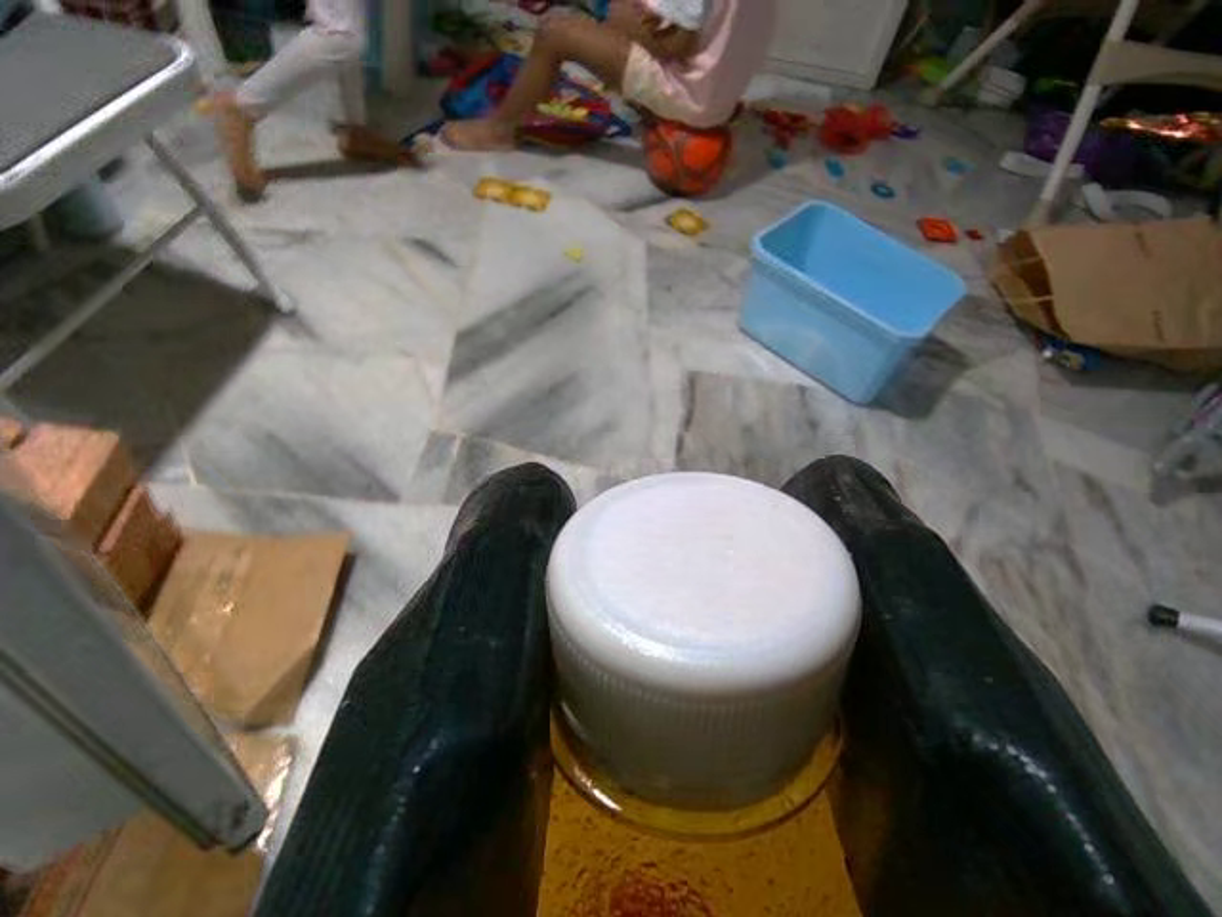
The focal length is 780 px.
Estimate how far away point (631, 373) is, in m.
1.220
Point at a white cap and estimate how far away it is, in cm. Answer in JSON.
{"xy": [707, 600], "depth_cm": 6.2}
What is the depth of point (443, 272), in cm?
129.4
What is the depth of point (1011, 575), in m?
1.098
